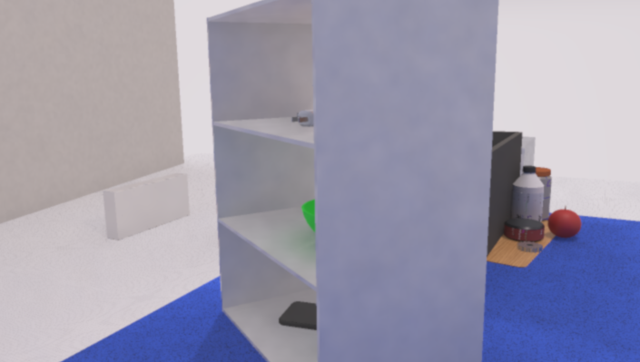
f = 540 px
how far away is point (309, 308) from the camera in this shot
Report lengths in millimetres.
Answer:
approximately 855 mm
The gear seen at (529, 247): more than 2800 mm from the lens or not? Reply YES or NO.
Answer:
NO
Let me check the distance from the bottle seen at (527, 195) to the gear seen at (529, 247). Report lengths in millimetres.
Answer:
approximately 187 mm
